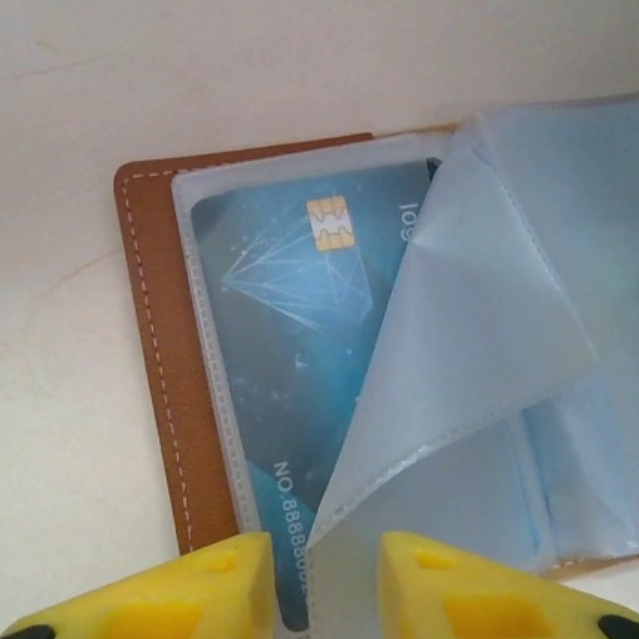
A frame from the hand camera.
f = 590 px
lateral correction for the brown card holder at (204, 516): left
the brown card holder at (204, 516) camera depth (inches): 5
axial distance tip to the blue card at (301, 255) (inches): 2
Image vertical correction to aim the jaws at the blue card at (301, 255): up
